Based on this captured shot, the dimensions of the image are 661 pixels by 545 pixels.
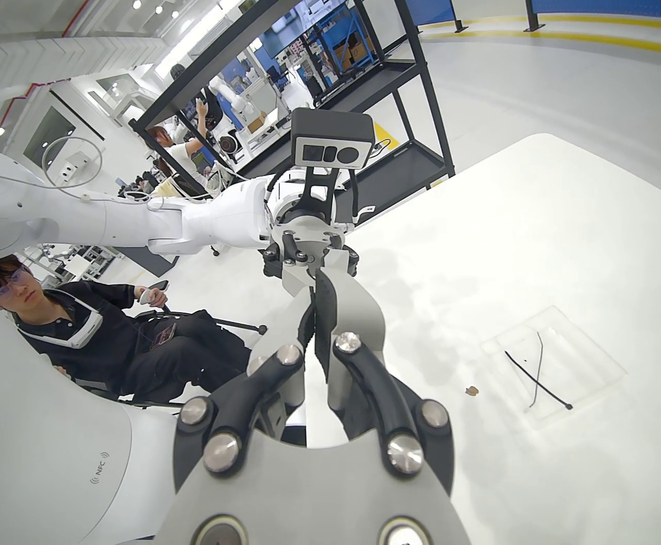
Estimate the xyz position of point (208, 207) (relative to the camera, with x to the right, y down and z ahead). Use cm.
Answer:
(-18.6, -9.5, 39.2)

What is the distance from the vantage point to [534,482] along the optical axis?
21.9cm

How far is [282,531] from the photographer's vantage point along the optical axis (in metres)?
0.048

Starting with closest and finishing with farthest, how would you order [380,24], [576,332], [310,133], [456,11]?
[310,133]
[576,332]
[456,11]
[380,24]

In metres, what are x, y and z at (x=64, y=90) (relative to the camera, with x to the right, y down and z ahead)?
(-3.803, -2.591, 3.206)

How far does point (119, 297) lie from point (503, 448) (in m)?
1.293

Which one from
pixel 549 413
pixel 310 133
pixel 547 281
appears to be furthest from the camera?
pixel 547 281

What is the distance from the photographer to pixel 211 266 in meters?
2.248

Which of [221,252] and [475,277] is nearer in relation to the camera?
[475,277]

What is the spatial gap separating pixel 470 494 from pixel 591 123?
173.5 cm

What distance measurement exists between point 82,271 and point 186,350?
11.496ft

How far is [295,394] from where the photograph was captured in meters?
0.080

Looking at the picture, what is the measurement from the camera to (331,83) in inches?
126.68

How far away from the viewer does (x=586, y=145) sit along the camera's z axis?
1060 mm

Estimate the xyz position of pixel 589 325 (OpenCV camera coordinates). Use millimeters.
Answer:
(302, 66, 266)

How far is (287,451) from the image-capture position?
6.2 cm

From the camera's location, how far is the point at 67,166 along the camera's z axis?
3674 millimetres

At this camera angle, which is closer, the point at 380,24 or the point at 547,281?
the point at 547,281

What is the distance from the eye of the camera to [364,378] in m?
0.069

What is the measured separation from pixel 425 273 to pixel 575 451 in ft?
0.916

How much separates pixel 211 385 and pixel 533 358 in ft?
3.362

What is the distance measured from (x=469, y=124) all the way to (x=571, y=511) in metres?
1.972
